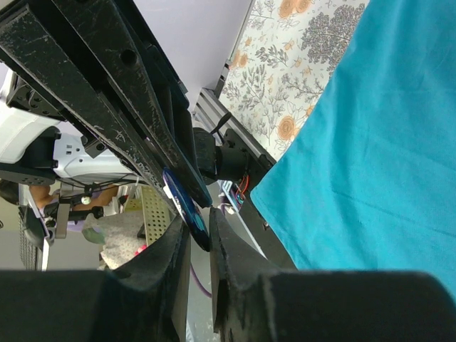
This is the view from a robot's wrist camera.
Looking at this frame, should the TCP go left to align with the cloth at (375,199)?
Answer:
No.
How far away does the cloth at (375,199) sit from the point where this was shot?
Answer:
35 cm.
